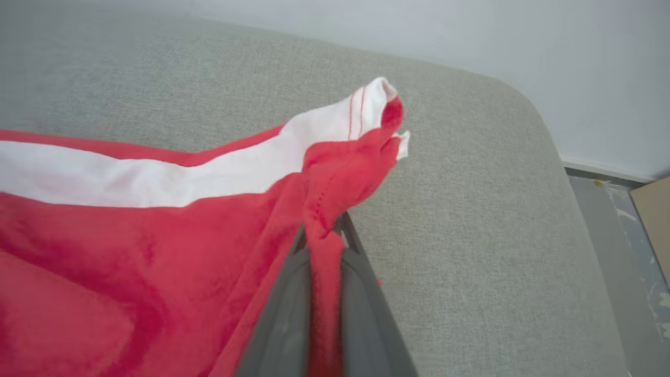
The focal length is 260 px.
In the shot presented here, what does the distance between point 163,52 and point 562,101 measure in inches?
26.39

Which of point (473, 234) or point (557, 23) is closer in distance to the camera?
point (473, 234)

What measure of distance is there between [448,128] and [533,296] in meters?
0.175

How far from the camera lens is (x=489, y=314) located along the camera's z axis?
19.8cm

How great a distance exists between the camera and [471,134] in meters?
0.270

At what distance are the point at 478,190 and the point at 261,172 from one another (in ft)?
0.642

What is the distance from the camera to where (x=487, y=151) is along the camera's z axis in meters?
0.264

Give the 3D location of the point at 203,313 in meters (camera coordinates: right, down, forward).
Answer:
(-0.074, 0.059, 0.143)

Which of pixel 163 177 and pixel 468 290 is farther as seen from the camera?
pixel 468 290

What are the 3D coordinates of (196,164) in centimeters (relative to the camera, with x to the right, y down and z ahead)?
(-10.1, -3.2, 18.6)

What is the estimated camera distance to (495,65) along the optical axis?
1.453ft

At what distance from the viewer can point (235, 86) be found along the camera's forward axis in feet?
0.749

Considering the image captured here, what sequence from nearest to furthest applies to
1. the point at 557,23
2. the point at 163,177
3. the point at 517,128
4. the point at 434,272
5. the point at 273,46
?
the point at 163,177
the point at 434,272
the point at 273,46
the point at 517,128
the point at 557,23

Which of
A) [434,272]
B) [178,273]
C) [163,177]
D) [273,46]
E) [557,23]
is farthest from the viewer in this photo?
[557,23]

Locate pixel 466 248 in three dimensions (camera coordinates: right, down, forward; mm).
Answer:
(109, 34, 213)

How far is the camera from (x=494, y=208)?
23.6 centimetres

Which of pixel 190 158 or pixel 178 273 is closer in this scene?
pixel 178 273

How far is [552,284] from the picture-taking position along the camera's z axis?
0.222 metres

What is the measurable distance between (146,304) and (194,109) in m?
0.152

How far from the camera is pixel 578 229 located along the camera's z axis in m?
0.259

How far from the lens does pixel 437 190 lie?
228 mm

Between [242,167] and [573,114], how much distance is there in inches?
26.77

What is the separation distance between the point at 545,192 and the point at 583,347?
148 millimetres
